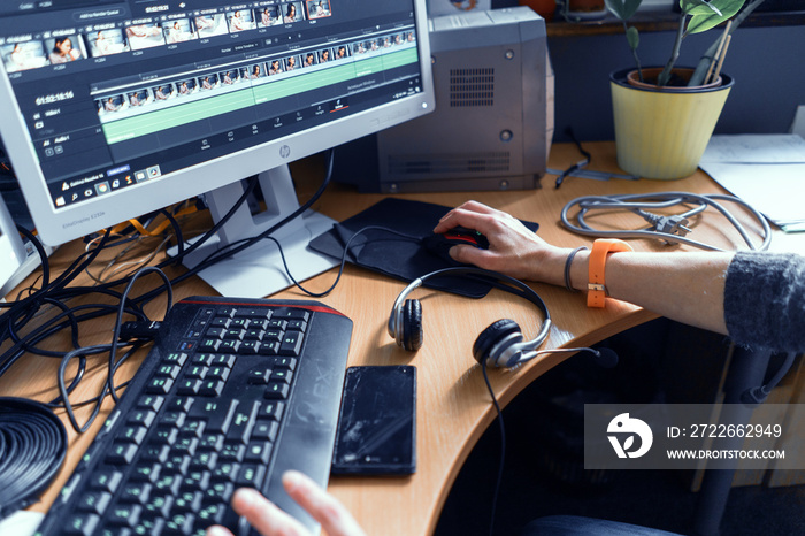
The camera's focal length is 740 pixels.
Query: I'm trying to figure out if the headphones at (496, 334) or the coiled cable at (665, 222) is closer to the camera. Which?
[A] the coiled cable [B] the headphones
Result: B
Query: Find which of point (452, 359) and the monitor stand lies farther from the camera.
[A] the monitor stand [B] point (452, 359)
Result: A
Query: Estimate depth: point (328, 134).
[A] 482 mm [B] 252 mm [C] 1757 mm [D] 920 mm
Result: D
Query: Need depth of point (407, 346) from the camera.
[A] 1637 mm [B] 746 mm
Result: B
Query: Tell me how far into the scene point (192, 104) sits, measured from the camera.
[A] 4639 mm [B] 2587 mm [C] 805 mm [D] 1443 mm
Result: C
